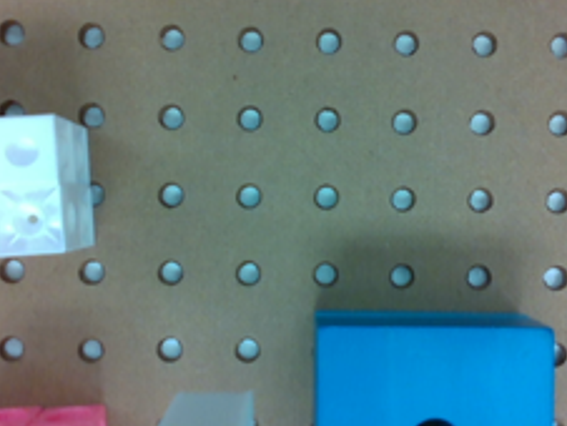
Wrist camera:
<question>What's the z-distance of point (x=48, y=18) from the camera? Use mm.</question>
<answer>I'd say 241 mm.</answer>
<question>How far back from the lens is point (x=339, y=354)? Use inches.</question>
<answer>Close to 8.4 in.</answer>
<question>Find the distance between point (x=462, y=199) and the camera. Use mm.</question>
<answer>Point (x=462, y=199) sits about 243 mm away.</answer>
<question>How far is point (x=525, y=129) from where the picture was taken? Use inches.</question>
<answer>About 9.6 in from the camera.</answer>
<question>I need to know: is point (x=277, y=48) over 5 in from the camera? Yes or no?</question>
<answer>yes</answer>
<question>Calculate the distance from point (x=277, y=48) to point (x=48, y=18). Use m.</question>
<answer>My estimate is 0.071 m.</answer>
